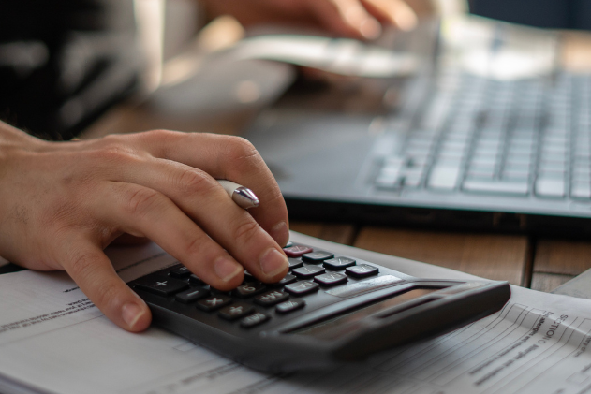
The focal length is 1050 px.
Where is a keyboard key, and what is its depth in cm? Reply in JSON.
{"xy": [496, 187], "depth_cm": 50.1}
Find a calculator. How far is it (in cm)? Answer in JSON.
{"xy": [315, 310], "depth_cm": 36.9}
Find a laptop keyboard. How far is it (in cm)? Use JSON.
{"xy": [501, 139], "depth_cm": 57.6}
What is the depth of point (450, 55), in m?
0.767
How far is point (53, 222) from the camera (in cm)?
41.8
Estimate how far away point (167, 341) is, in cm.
37.8
